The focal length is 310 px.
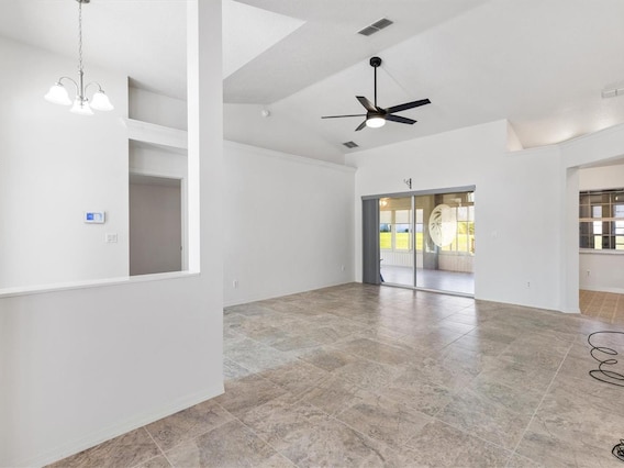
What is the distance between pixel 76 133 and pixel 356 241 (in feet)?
20.6

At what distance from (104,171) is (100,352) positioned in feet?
10.5

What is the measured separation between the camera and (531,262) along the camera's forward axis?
564 cm

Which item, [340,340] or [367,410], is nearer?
[367,410]

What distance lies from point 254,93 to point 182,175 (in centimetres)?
198

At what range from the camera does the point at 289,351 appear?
3674 mm

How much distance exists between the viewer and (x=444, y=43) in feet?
14.5

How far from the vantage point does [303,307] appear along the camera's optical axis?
577cm

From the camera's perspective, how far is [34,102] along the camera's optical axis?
12.5 feet

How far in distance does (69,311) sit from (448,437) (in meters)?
2.62

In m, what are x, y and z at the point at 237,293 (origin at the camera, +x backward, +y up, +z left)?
(-5.92, -1.14, 1.42)

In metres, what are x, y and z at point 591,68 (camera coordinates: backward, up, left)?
(-4.29, 2.26, -3.82)

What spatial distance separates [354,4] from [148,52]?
105 inches

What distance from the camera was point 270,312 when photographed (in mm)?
5385

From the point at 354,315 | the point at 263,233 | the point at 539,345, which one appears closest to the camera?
the point at 539,345

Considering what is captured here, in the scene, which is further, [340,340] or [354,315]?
[354,315]

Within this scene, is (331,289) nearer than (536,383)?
No

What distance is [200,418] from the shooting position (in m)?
2.35

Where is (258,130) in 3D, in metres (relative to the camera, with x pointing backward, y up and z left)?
(-6.56, 2.19, 1.13)

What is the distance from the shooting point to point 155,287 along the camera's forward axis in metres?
2.32

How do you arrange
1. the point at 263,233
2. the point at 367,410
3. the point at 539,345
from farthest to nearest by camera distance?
the point at 263,233
the point at 539,345
the point at 367,410

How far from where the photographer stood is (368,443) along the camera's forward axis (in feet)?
6.78

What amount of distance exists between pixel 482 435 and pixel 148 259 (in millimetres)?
7321
